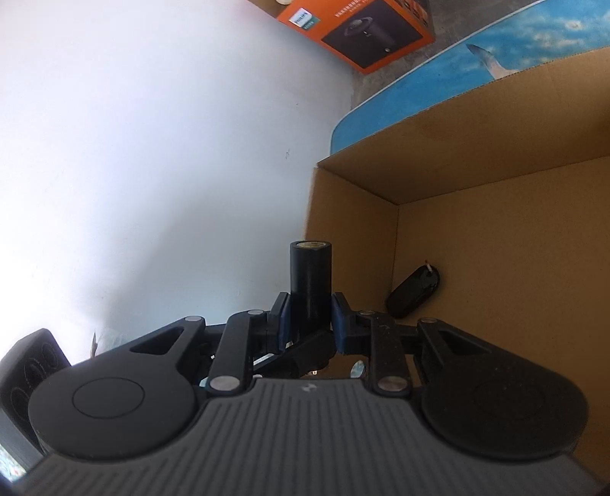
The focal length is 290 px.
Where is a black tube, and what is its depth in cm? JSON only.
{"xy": [310, 257], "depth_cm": 12.9}
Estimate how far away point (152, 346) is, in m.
0.071
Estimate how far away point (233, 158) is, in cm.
90.3
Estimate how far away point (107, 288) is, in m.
0.637
